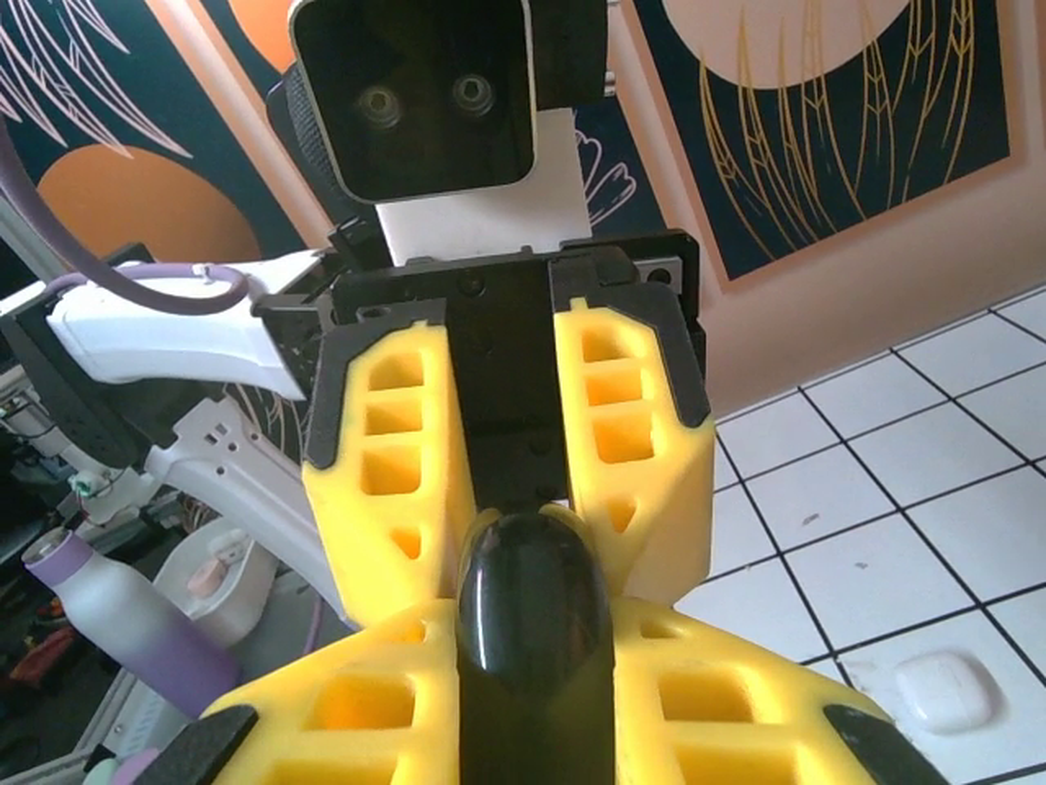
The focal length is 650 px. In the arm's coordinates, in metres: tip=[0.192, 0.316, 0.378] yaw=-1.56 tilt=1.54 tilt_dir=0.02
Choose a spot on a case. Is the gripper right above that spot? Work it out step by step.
Case: at (531, 614)
Going straight down, the gripper lands at: (536, 637)
Error right in the image: about 0.006 m
Error up in the image: about -0.012 m, ignoring height (the point only appears above the landing spot because of the viewpoint)
Image right, in the arm's axes = (cos(yaw), sin(yaw)) = (cos(-1.56), sin(-1.56)) = (0.011, -1.000)
Image up, in the arm's axes = (-sin(yaw), cos(yaw)) = (1.000, 0.011)
Move = error right * image right + error up * image up = 0.006 * (0.011, -1.000) + (-0.012) * (1.000, 0.011) = (-0.012, -0.006) m
Target = tip + move = (0.192, 0.316) + (-0.012, -0.006) = (0.180, 0.310) m
Length of the move = sqrt((-0.012)^2 + (-0.006)^2) = 0.013 m
Lined up (within 0.02 m)? 0.013 < 0.02, so yes
